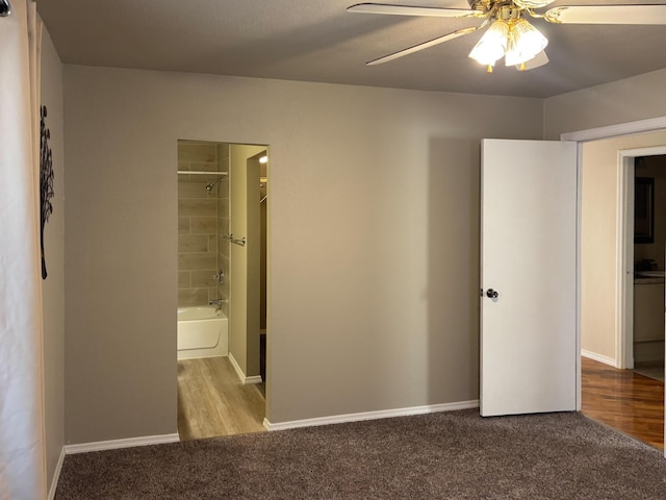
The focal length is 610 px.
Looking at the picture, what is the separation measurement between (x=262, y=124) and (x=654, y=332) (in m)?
4.44

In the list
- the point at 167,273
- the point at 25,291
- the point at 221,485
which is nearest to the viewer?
the point at 25,291

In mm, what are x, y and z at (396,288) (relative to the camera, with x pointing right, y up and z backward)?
(458, -272, -4387)

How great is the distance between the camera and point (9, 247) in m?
1.74

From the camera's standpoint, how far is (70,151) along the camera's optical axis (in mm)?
3645

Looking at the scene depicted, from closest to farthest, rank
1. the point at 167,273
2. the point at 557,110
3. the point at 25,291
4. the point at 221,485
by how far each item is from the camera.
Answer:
1. the point at 25,291
2. the point at 221,485
3. the point at 167,273
4. the point at 557,110

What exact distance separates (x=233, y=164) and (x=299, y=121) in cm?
195

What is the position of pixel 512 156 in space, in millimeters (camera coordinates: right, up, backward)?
(1264, 656, -4316)

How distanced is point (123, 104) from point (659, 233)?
5509 mm

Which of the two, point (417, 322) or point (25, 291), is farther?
point (417, 322)

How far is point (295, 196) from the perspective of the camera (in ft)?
13.5

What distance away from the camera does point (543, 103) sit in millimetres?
4711

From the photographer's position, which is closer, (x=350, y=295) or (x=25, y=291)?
(x=25, y=291)

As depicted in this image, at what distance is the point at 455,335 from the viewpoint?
455 centimetres

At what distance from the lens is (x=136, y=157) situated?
378 centimetres

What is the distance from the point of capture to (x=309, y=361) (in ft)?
13.8

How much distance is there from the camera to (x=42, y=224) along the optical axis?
2758 millimetres

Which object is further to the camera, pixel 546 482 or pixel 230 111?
pixel 230 111

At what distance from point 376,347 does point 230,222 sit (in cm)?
227

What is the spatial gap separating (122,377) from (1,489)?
83.8 inches

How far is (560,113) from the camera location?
4551mm

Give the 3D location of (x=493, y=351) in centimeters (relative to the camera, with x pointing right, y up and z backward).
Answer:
(114, -72, -434)

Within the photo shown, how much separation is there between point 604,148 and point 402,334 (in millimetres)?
2987
